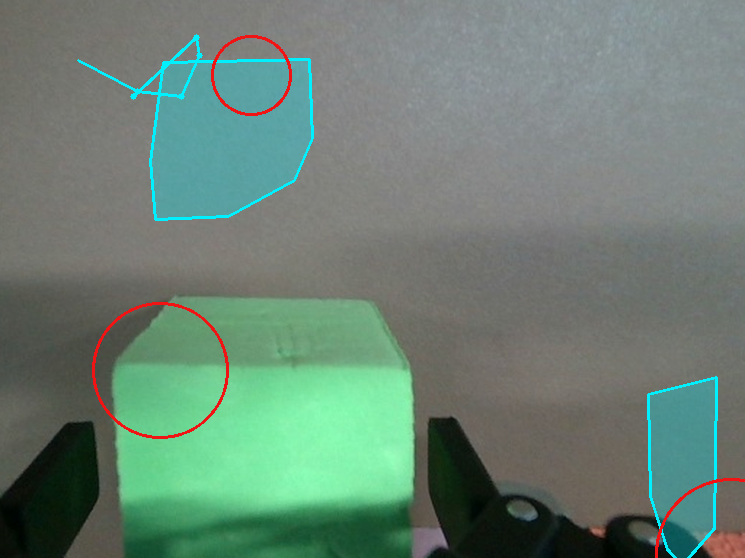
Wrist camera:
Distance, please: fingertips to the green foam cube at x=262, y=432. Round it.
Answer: 0.06 m
